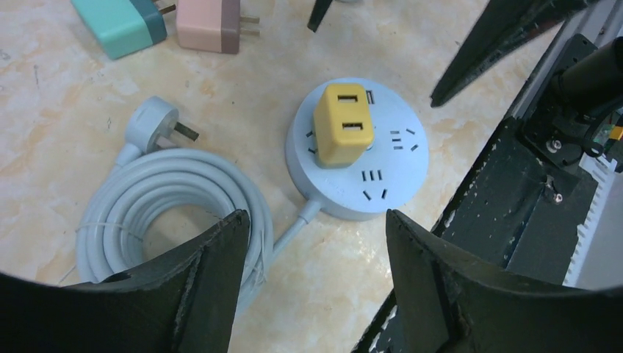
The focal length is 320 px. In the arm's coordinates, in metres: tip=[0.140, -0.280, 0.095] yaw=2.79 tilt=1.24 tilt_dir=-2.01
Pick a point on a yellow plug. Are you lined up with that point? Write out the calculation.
Yellow plug: pixel (342, 120)
Going straight down, the gripper lands at: (290, 242)
Gap right in the picture ≈ 0.018 m
Gap up in the picture ≈ 0.060 m
Picture right, in the arm's axes = (cos(yaw), sin(yaw)) = (cos(2.79), sin(2.79)) = (-0.939, 0.344)
Picture up, in the arm's axes = (-sin(yaw), cos(yaw)) = (-0.344, -0.939)
Move = gap right × picture right + gap up × picture up = 0.018 × (-0.939, 0.344) + 0.060 × (-0.344, -0.939) = (-0.038, -0.050) m
Target = tip + move = (0.140, -0.280) + (-0.038, -0.050) = (0.102, -0.330) m
Distance to move = √((-0.038)² + (-0.050)²) = 0.063 m
Lined up (within 0.02 m)? 0.063 ≥ 0.02, so no
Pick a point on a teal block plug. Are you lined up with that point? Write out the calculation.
Teal block plug: pixel (124, 22)
Going straight down, the gripper lands at: (290, 242)
Gap right in the picture ≈ -0.123 m
Gap up in the picture ≈ 0.139 m
Picture right, in the arm's axes = (cos(yaw), sin(yaw)) = (cos(2.79), sin(2.79)) = (-0.939, 0.344)
Picture up, in the arm's axes = (-sin(yaw), cos(yaw)) = (-0.344, -0.939)
Move = gap right × picture right + gap up × picture up = -0.123 × (-0.939, 0.344) + 0.139 × (-0.344, -0.939) = (0.068, -0.173) m
Target = tip + move = (0.140, -0.280) + (0.068, -0.173) = (0.208, -0.453) m
Distance to move = √(0.068² + (-0.173)²) = 0.186 m
Lined up (within 0.02 m)? 0.186 ≥ 0.02, so no
